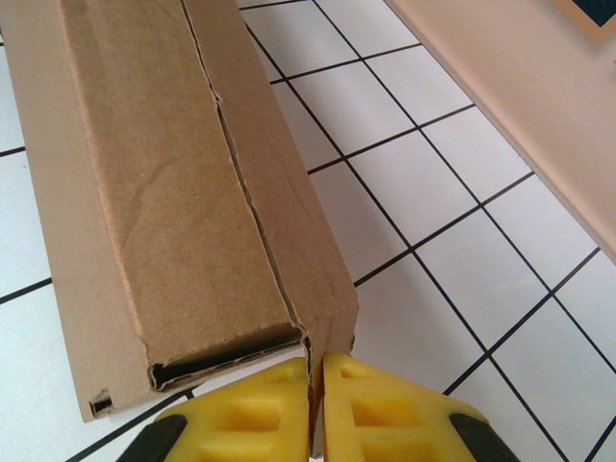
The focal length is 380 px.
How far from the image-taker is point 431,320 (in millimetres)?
294

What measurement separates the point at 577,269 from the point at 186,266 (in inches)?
15.69

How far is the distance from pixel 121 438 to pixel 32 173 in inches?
6.86

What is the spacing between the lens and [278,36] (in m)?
0.39

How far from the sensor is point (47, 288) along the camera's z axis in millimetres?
229

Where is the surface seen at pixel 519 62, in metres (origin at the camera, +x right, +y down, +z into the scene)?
(0.232, -0.189, 0.412)

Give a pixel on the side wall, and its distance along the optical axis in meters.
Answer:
(322, 308), 0.095 meters

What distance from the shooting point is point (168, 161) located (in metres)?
0.10

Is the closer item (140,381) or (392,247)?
(140,381)

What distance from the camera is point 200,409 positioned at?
0.214 feet

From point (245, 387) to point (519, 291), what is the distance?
32.5cm

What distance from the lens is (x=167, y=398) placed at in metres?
0.22

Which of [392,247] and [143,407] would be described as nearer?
[143,407]

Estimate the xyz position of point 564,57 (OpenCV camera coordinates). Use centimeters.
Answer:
(25.8, -17.9, 37.8)

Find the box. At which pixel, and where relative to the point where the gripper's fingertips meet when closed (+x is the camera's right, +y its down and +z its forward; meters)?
[165,192], offset (-0.038, -0.045, 0.004)

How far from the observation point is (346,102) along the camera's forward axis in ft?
1.22

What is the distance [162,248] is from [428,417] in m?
0.07

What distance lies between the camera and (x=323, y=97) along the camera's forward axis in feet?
1.20

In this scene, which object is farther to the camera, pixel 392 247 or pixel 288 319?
pixel 392 247
